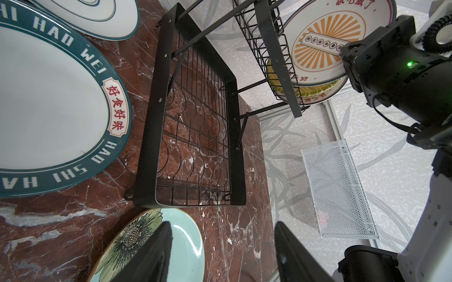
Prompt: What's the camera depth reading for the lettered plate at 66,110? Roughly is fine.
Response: 199 millimetres.

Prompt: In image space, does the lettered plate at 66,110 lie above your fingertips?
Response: Yes.

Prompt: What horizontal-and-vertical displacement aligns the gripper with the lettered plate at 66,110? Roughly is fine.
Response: Left: 200 millimetres; up: 30 millimetres.

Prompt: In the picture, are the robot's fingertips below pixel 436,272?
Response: No.

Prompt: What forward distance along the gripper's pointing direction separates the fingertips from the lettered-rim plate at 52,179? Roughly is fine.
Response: 70 millimetres.

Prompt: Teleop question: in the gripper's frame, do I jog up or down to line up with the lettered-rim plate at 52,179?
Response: Down.

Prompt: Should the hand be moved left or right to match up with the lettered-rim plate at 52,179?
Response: Left.

